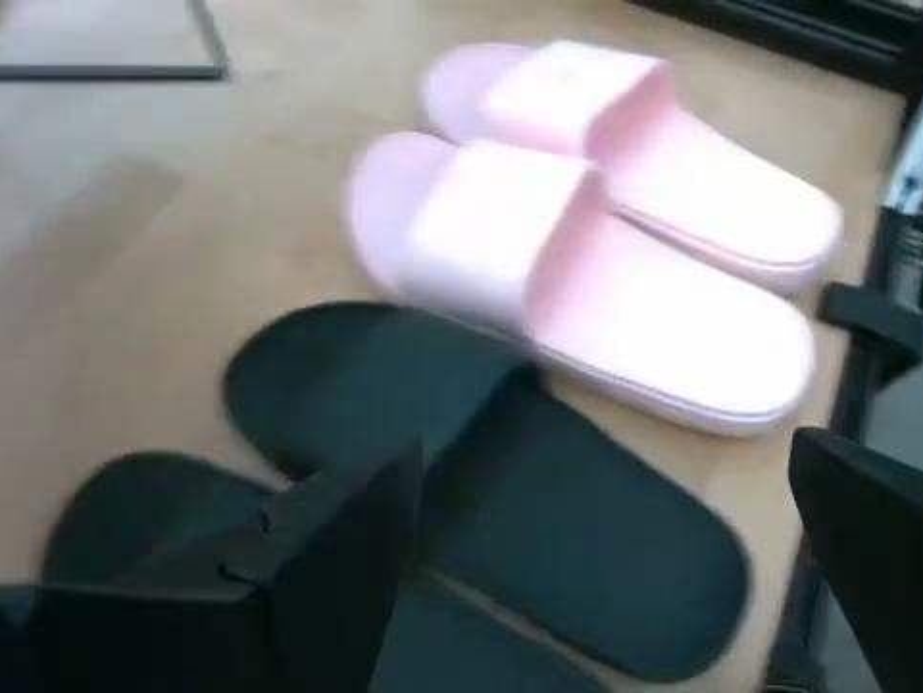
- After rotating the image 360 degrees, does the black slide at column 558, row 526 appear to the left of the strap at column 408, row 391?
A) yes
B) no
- B)
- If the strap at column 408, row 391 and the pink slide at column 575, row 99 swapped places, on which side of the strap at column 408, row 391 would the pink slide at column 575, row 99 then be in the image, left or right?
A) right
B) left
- B)
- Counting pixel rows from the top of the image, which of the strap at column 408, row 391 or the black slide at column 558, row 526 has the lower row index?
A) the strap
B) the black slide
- A)
